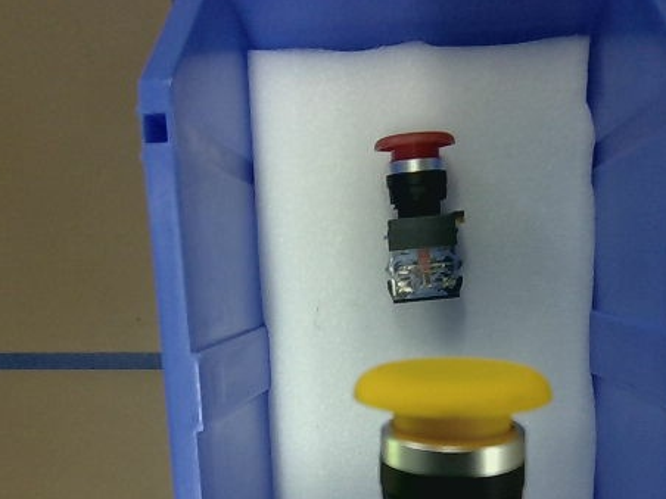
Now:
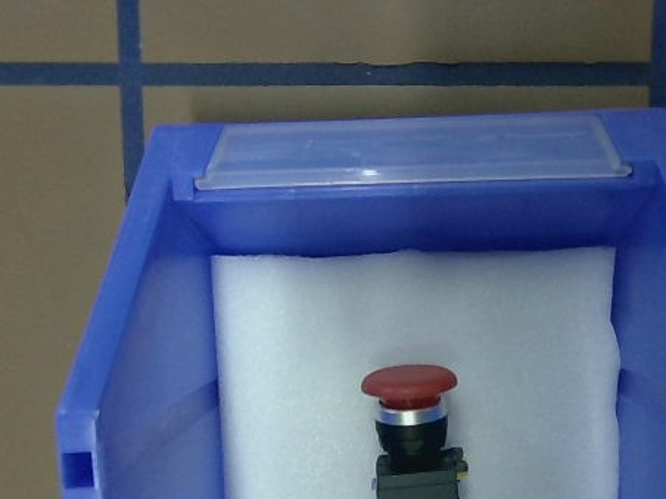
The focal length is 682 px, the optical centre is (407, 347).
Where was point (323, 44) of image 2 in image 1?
out of view
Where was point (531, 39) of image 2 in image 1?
out of view
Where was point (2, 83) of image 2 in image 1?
out of view
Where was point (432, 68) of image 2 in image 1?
out of view
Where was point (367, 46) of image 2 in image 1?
out of view
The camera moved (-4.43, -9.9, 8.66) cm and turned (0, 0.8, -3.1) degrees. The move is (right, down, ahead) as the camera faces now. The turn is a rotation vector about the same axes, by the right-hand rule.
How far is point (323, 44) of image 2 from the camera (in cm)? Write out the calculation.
In image 1: out of view, so can't triangulate
Depth ≈ 30.1 cm
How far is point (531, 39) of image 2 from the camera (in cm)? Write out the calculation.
In image 1: out of view, so can't triangulate
Depth ≈ 30.1 cm
